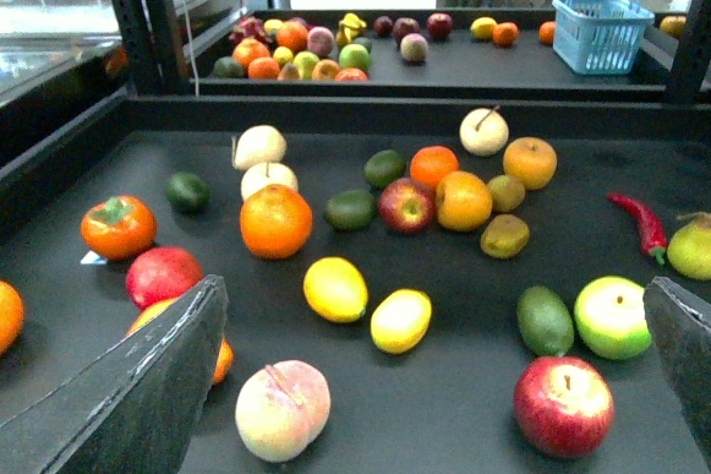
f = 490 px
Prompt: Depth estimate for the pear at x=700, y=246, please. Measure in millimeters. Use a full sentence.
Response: The depth of the pear at x=700, y=246 is 608 millimeters.

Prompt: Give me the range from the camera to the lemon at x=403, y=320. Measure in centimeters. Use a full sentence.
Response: The lemon at x=403, y=320 has a depth from the camera of 51.4 centimeters.

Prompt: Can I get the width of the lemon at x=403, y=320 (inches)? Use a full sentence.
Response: The width of the lemon at x=403, y=320 is 2.5 inches.

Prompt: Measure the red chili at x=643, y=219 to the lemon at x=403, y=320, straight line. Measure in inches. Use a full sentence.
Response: The direct distance between the red chili at x=643, y=219 and the lemon at x=403, y=320 works out to 17.0 inches.

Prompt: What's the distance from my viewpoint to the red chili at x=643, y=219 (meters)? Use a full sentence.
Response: In camera coordinates, the red chili at x=643, y=219 has a depth of 0.727 meters.

